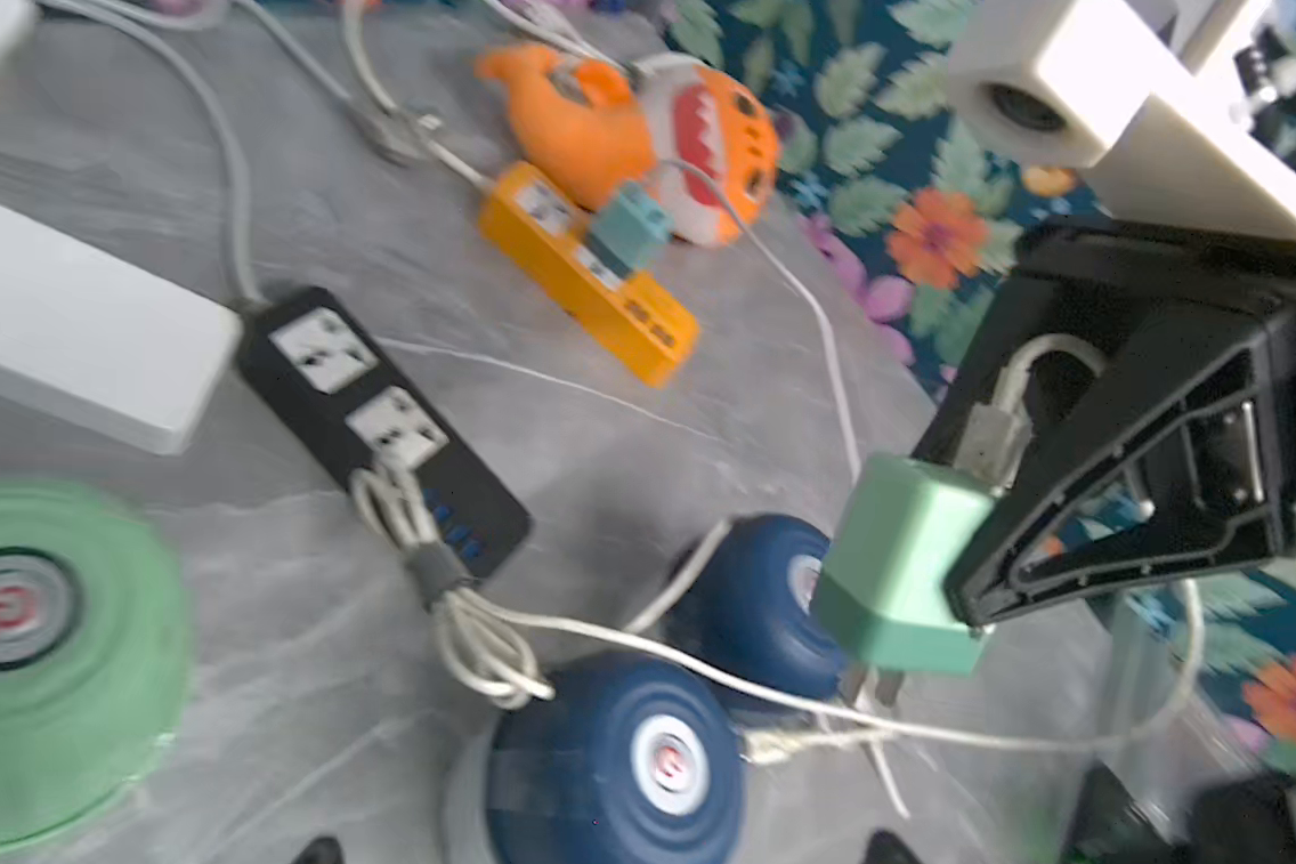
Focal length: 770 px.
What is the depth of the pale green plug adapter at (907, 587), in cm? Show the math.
Physical span ≈ 4.4 cm
Endpoints: (887, 668), (938, 467)
Apparent span = √((938 − 887)² + (668 − 467)²) = 207 px
Distance = focal length × physical span ÷ apparent span = 770 × 4.4 ÷ 207 = 16.4 cm
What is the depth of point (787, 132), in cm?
78.1
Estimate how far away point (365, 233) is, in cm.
45.1
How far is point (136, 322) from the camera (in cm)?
33.1
